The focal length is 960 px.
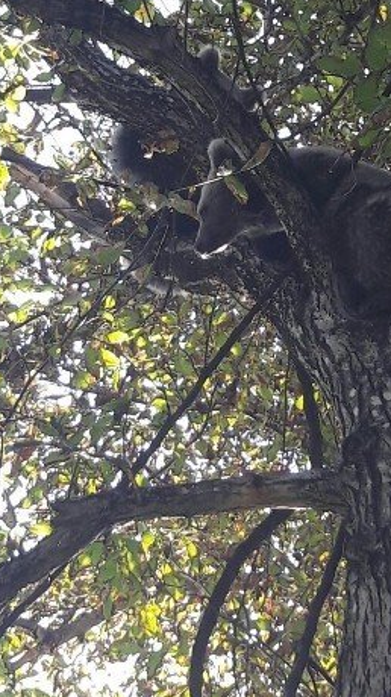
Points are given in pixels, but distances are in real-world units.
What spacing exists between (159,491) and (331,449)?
6.34 feet

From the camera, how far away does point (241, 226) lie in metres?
5.26

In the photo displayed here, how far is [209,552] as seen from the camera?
532 cm

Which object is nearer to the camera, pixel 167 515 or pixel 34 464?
pixel 167 515

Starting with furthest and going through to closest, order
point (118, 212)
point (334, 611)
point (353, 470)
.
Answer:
1. point (334, 611)
2. point (118, 212)
3. point (353, 470)

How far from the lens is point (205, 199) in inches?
245

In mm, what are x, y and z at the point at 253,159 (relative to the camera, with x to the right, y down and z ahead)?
(189, -609, 3102)

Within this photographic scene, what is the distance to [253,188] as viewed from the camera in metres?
6.07

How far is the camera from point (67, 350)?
4.77 meters

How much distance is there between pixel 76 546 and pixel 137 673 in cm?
217

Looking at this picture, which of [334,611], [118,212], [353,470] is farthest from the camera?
[334,611]

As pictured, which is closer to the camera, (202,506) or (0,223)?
(202,506)

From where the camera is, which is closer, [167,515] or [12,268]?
[167,515]

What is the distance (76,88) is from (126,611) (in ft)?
8.75

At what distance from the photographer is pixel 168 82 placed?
406 centimetres

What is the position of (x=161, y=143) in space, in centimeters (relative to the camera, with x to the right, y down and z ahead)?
(-13, -80, 376)

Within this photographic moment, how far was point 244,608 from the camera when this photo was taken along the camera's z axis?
188 inches

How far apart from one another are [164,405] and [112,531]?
0.95 m

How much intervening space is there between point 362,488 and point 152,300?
103 inches

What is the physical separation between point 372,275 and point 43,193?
1721 mm

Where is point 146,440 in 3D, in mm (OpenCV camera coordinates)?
(-252, 470, 4904)

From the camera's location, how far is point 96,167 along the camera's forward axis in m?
5.54

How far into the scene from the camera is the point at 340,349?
353cm
